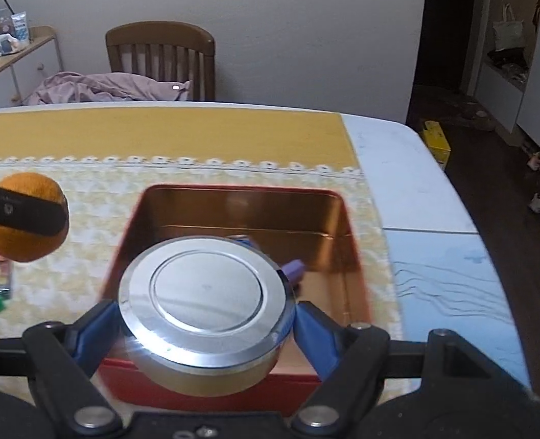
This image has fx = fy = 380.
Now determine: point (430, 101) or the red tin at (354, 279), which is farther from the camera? point (430, 101)
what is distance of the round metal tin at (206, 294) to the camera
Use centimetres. 12.8 cm
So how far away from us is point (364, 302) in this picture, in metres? 0.262 m
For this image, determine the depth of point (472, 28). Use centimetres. 245.2 cm
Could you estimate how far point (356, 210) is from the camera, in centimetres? 42.7 cm
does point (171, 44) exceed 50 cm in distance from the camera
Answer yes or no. yes
